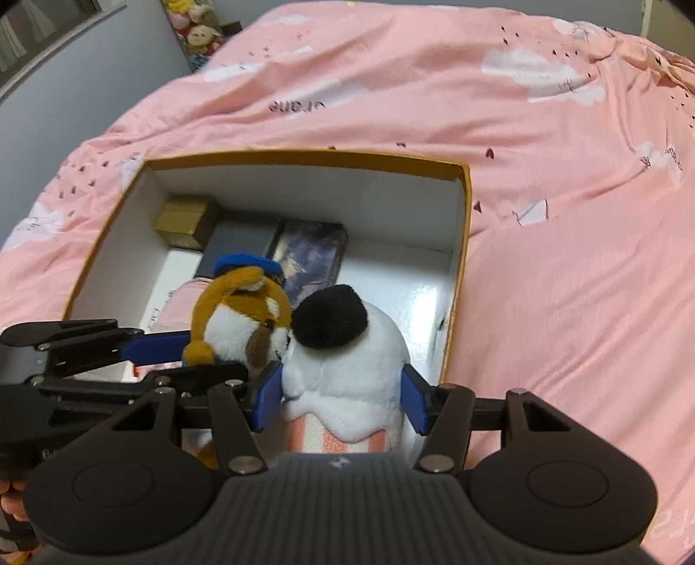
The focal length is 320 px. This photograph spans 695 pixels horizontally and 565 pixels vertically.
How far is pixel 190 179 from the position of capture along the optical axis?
0.899 ft

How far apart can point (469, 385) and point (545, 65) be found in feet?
1.787

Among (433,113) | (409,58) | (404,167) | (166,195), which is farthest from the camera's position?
(409,58)

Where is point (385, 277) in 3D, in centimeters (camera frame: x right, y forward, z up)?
(3.8, 28.4, 1.4)

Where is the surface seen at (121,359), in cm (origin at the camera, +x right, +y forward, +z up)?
(-12.5, 15.1, -3.7)

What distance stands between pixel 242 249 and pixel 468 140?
0.911 feet

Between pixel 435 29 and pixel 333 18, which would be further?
pixel 333 18

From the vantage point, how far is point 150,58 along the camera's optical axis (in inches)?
47.59

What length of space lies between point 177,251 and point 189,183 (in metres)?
0.075

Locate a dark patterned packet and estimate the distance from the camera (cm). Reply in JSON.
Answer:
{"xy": [311, 257], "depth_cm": 28.3}

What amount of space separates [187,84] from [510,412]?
674mm

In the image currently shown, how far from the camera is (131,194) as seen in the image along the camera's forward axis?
0.259 metres

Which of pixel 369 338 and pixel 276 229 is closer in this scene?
pixel 369 338

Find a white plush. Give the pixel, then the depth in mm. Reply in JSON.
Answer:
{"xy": [347, 370], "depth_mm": 126}

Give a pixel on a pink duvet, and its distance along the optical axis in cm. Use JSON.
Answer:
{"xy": [564, 260], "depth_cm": 20.0}

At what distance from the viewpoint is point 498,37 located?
38.0 cm

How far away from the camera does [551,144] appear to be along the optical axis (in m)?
0.317

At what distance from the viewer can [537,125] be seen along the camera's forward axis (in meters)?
0.329

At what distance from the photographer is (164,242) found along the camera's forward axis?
0.315 meters

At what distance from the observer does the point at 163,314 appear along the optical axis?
25.2cm
